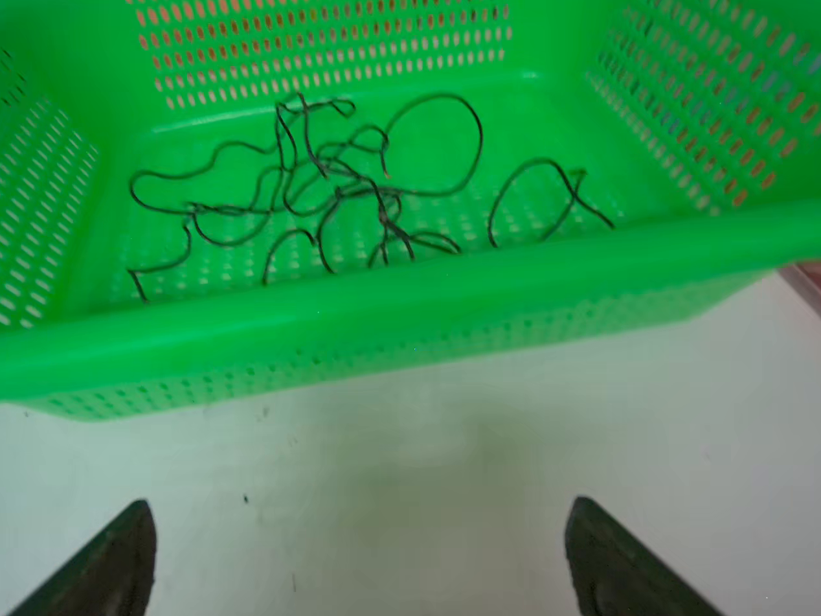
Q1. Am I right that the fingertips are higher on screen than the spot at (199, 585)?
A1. Yes.

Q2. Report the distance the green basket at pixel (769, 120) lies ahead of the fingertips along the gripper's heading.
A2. 131 millimeters from the fingertips.

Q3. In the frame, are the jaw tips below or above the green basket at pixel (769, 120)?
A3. The jaw tips appear below the green basket at pixel (769, 120) in the frame.

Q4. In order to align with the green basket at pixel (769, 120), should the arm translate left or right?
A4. It's right for the green basket at pixel (769, 120).

